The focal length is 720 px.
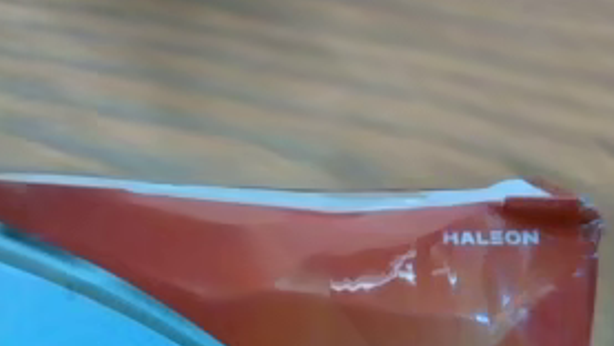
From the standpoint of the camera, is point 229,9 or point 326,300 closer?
point 326,300

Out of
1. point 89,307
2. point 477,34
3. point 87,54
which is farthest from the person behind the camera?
point 477,34

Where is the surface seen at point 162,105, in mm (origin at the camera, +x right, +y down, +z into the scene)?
(-57, -26, 285)

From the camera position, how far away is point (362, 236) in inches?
2.54

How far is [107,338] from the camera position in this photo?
0.060 m

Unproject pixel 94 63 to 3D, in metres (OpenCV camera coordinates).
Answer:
(-0.083, -0.042, 0.278)

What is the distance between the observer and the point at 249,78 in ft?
0.960

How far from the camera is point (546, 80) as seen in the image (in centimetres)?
32.5

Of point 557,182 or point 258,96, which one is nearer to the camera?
point 258,96

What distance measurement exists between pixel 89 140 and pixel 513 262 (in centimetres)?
23.6

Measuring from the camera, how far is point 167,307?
61mm

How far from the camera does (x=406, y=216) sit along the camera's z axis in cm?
6.6

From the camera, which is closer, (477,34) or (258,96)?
(258,96)

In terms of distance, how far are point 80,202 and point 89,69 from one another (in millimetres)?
229

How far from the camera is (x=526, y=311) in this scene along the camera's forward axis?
0.066 meters

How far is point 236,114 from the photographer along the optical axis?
0.292 meters

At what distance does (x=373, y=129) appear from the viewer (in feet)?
1.003

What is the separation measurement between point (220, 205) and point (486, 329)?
0.026m

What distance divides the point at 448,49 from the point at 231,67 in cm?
9.2

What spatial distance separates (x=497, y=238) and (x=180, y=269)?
0.029 meters

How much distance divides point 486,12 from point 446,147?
58 millimetres

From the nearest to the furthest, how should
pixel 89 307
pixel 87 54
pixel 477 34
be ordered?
pixel 89 307 < pixel 87 54 < pixel 477 34

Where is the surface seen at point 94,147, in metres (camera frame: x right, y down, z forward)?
(-0.084, -0.010, 0.278)
